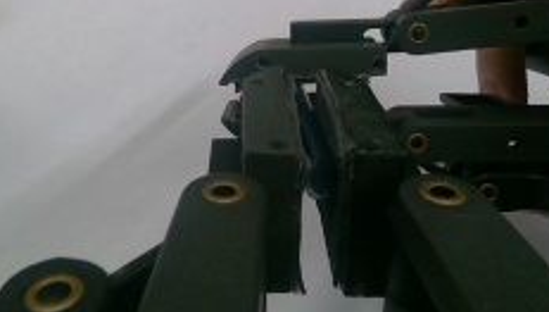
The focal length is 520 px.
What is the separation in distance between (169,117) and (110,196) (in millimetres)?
49

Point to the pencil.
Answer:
[317,167]

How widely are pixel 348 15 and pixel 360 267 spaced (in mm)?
258

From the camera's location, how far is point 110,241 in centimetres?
19.3

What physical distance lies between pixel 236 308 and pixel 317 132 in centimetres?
4.9

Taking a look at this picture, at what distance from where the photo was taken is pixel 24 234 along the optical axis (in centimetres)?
18.5

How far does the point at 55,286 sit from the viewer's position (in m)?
0.062

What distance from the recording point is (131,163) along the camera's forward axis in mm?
215

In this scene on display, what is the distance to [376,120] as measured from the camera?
3.55 inches

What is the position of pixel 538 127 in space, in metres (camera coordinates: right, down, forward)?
(0.063, -0.007, 0.127)

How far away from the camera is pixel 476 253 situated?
6.4cm

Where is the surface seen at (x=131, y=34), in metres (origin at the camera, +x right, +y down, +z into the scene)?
(-0.074, -0.063, 0.260)

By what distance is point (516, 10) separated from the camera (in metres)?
0.116

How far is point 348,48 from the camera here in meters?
0.128

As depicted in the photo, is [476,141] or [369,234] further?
[476,141]

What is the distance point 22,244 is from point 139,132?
0.219ft

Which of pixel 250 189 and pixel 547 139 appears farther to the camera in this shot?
pixel 547 139

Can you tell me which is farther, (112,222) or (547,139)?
(112,222)
